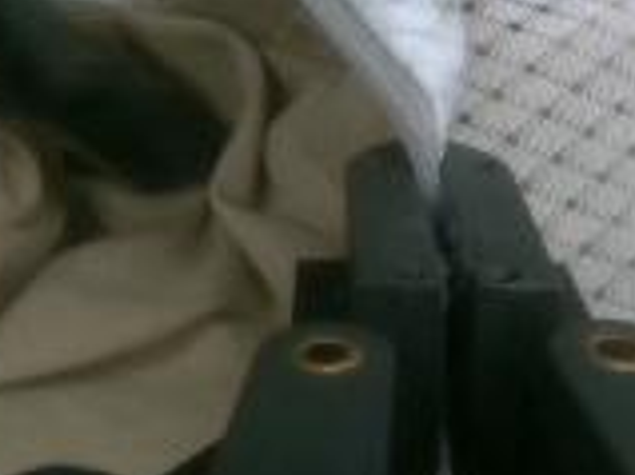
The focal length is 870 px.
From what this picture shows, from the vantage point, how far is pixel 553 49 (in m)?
0.171

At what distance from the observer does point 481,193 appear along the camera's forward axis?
97 mm

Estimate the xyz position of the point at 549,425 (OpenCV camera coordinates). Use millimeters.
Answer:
(19, 15, 71)

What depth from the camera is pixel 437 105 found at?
0.111m

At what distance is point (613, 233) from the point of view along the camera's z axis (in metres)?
0.171

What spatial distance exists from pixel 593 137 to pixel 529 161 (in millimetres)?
17

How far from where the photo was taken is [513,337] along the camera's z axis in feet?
0.262

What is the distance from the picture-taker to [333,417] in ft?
0.214

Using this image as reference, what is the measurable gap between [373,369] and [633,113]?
127 millimetres

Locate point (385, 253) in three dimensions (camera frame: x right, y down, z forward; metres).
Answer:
(0.007, 0.001, 0.086)

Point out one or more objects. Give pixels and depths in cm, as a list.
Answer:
- hem (365, 41): 11.7 cm

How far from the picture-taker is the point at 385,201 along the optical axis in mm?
97

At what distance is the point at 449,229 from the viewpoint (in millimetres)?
92
